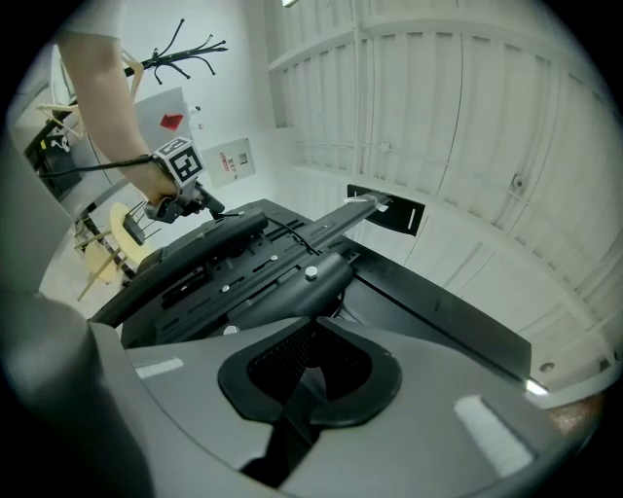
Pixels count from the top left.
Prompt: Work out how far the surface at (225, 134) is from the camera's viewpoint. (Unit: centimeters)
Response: 128.8 cm.

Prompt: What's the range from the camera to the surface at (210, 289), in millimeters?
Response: 196 mm.

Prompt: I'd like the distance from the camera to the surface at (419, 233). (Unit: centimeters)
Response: 136.6 cm.

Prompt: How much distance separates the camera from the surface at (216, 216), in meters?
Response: 0.339 m.

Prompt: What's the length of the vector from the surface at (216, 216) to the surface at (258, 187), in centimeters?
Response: 182.6 cm.

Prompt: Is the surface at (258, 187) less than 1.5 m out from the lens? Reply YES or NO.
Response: NO.

